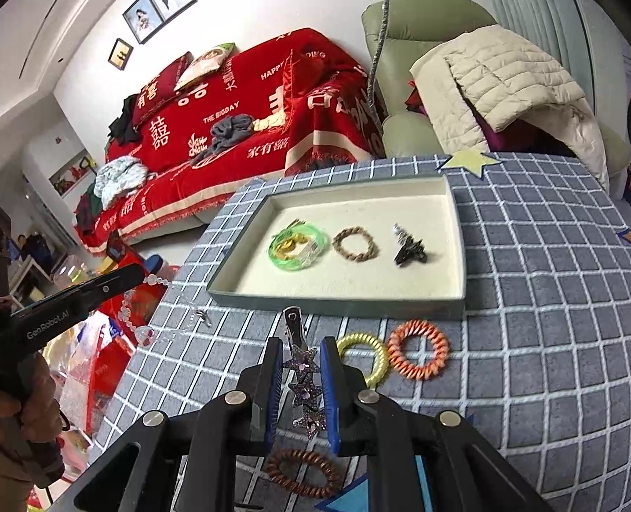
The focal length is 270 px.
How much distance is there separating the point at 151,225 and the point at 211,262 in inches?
58.08

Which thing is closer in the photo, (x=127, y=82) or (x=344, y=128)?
(x=344, y=128)

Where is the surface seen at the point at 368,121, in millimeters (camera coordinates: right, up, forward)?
(238, 596, 1079)

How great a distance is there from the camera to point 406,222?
340 mm

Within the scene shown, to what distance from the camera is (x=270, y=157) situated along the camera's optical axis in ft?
3.618

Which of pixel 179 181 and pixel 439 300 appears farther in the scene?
pixel 179 181

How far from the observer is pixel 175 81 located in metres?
1.471

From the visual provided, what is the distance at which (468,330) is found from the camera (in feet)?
0.697

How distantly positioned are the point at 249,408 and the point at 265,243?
13.79 inches

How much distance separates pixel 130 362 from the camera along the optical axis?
1.058 ft

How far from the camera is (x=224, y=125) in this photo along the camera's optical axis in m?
1.362

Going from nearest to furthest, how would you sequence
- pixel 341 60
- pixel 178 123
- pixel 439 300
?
pixel 439 300, pixel 341 60, pixel 178 123

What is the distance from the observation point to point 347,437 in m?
0.061

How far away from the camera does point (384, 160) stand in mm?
478

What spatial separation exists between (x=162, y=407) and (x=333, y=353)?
281mm

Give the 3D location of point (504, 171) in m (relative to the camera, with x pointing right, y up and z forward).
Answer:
(0.313, 0.146, 0.354)

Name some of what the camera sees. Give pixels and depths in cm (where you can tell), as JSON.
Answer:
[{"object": "orange coil hair tie", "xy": [417, 350]}, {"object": "beads", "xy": [135, 321]}, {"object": "brown coil hair tie", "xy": [304, 473]}, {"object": "yellow coil hair tie", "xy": [362, 356]}, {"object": "star-studded hair clip", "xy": [302, 374], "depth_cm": 11.4}]

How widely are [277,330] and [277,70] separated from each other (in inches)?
63.58
